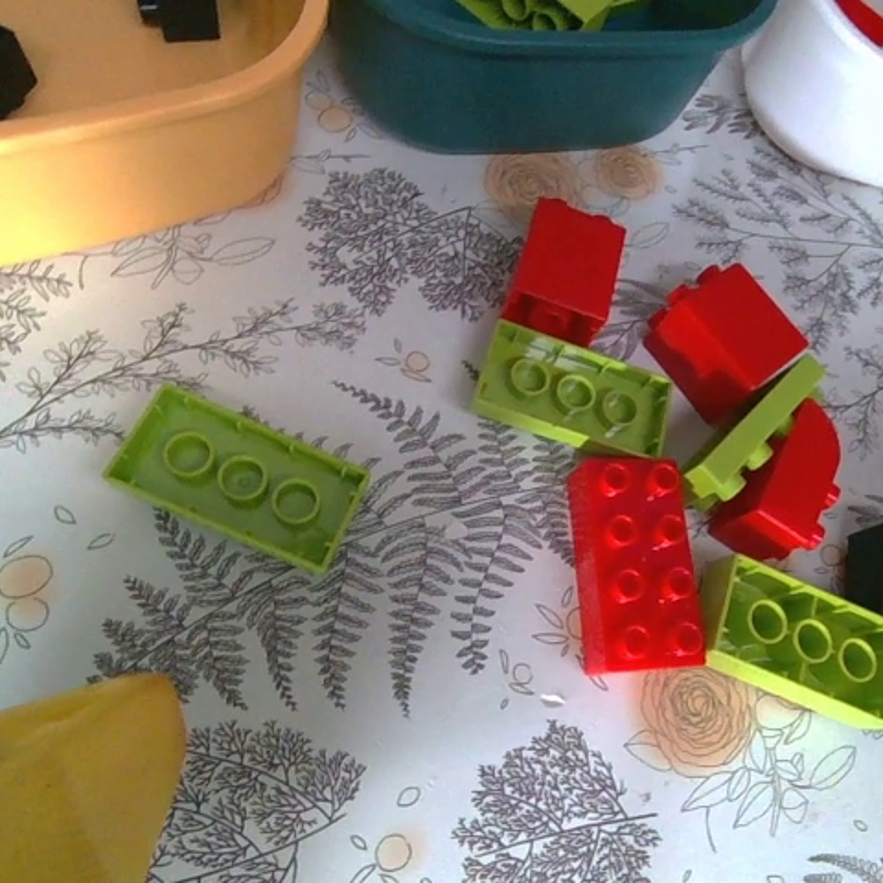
### Does the green brick at pixel <195, 458> stretch wider than 6 cm? Return JSON.
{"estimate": false}

### Please give distance of the white tub at pixel <841, 102> from the green brick at pixel <195, 458>. Measure in cm. Return JSON.
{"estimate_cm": 26.8}

### I'd like the real length of the green brick at pixel <195, 458>, please. Measure in cm. Return JSON.
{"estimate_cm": 6.3}

### whats closer to the camera the green brick at pixel <195, 458> or the white tub at pixel <841, 102>
Return JSON.
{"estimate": "green brick"}

